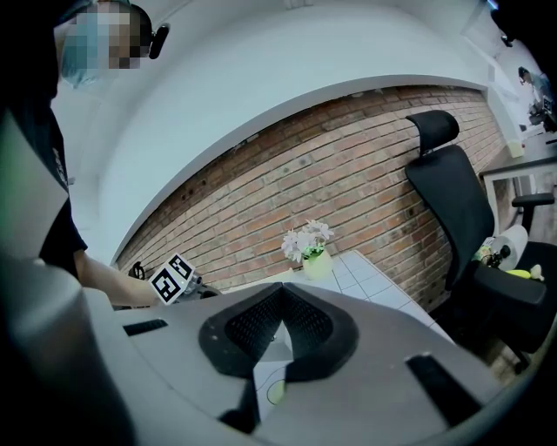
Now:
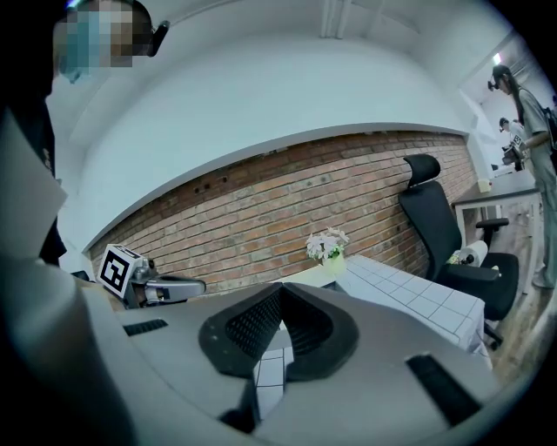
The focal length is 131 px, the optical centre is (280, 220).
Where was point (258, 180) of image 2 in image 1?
[232, 177]
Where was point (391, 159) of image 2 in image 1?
[392, 123]
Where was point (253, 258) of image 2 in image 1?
[238, 258]
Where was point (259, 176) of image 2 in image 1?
[233, 172]
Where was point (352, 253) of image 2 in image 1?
[347, 249]
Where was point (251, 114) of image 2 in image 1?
[212, 110]
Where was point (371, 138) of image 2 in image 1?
[361, 100]
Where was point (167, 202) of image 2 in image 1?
[164, 212]
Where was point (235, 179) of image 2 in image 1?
[212, 180]
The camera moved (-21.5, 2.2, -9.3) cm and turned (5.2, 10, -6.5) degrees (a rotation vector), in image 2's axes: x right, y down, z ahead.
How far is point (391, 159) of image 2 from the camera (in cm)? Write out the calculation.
Match in image 1: (392, 123)
Lens distortion: too large to triangulate
Depth ≈ 68.6 cm
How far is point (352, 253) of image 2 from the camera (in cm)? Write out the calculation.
Match in image 1: (347, 249)
Lens distortion: too large to triangulate
Depth ≈ 66.9 cm
